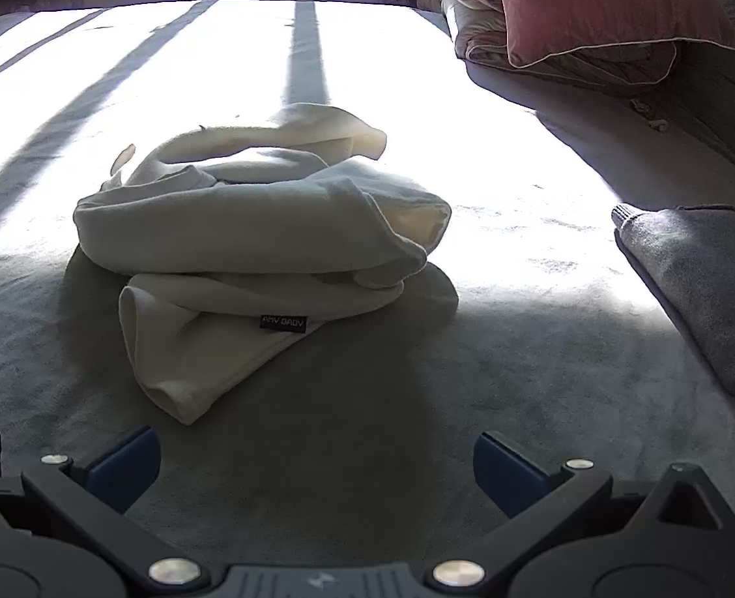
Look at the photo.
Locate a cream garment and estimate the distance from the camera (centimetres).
column 260, row 254, 24.0 centimeters
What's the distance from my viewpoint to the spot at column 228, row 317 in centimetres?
about 25.7 centimeters
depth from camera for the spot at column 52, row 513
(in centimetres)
about 6.2 centimeters
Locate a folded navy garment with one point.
I'd need a view that shows the folded navy garment, and this one doesn't.
